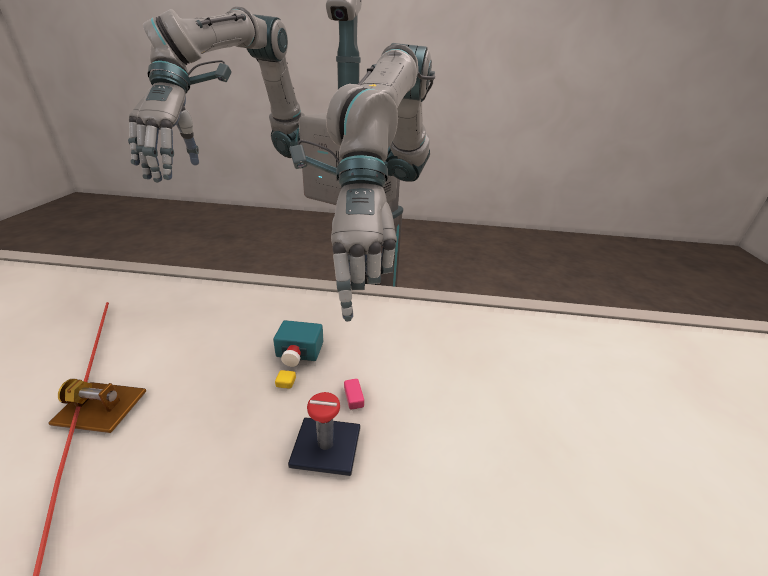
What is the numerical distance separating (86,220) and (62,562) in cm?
340.0

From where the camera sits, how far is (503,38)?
8.376 feet

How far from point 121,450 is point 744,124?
392.5 centimetres

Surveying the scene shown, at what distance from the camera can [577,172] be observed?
2962mm

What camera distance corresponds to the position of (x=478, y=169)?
3031 millimetres

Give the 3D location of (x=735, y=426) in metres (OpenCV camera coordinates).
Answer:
(0.584, 0.230, 0.615)

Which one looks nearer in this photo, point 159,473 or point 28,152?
point 159,473

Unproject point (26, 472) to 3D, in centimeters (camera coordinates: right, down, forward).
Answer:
(-48.2, 24.9, 49.9)

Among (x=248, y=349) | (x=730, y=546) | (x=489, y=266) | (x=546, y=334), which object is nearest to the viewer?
(x=730, y=546)

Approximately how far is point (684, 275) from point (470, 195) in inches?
65.04

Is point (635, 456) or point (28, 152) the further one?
point (28, 152)

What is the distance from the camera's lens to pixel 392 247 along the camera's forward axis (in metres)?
0.44

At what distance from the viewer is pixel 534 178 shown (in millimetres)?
3022

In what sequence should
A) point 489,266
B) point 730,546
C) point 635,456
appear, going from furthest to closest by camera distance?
point 489,266 → point 635,456 → point 730,546

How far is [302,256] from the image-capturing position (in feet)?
8.65

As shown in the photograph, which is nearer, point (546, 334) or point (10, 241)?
point (546, 334)

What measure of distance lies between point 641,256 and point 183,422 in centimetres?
329.2

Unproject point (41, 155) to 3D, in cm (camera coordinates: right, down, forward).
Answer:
(-294.8, -114.0, 318.8)

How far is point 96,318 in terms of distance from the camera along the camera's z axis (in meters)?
0.78

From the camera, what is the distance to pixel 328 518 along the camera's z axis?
0.47m

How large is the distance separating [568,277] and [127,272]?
2.50 metres

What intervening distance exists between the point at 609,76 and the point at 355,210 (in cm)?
304.2

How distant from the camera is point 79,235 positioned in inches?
108.77
